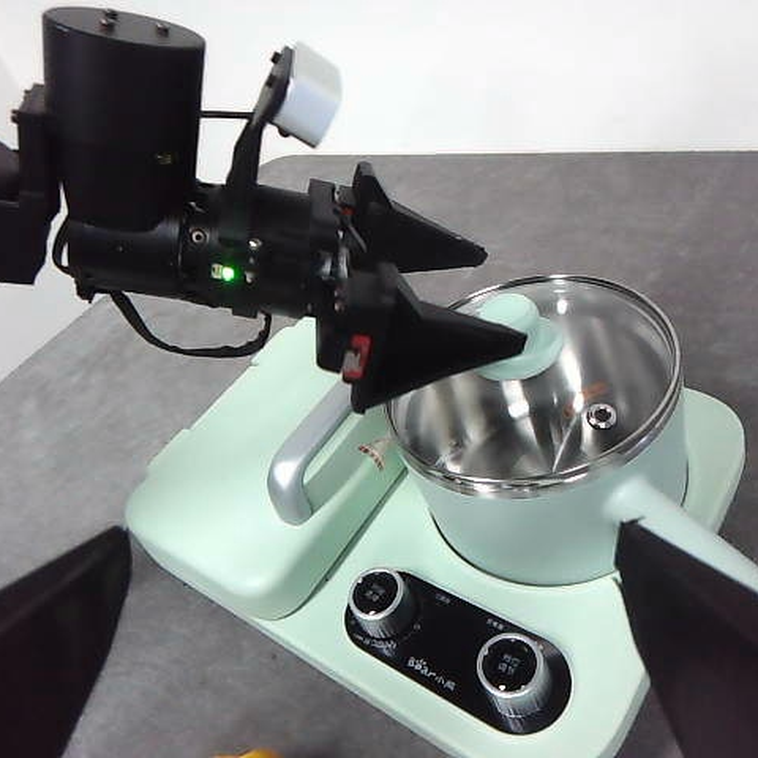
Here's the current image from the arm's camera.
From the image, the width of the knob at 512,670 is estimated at 1.2 inches.
